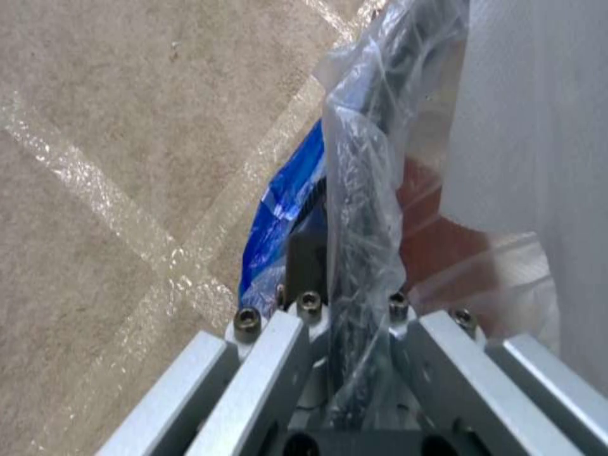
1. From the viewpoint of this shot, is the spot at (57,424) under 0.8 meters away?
Yes
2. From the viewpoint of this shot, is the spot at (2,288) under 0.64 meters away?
Yes
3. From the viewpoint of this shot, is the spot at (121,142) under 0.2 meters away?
No
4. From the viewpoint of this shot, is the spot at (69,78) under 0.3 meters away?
No
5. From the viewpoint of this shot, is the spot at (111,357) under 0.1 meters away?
No
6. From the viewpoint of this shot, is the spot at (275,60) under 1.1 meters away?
Yes
